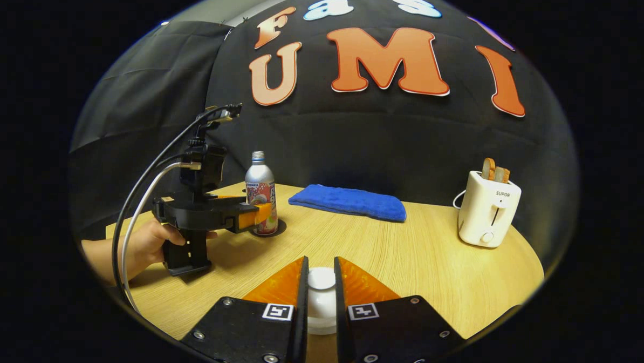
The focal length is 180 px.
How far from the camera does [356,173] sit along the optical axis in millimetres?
569

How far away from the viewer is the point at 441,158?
41.0cm

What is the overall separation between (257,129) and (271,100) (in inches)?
6.43

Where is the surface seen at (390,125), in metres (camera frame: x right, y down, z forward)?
(0.199, -0.187, 0.453)

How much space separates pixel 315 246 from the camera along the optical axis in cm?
32.1

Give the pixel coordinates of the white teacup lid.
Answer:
[321, 279]

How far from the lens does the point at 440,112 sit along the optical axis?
357 millimetres

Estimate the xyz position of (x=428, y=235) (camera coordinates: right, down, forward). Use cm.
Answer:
(24.7, 13.9, 32.7)

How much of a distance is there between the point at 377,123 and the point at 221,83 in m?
0.858

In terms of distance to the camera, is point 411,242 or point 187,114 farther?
point 187,114

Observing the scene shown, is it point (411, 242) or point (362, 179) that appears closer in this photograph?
point (411, 242)

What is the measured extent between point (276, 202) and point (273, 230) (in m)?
0.196

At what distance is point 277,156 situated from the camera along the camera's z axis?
2.276 ft

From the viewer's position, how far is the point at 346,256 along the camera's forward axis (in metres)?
0.284

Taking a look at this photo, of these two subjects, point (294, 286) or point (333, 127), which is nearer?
point (294, 286)

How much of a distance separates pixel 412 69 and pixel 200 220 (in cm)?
59.7

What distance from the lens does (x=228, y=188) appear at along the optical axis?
684 millimetres

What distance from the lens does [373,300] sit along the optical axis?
7.7 cm
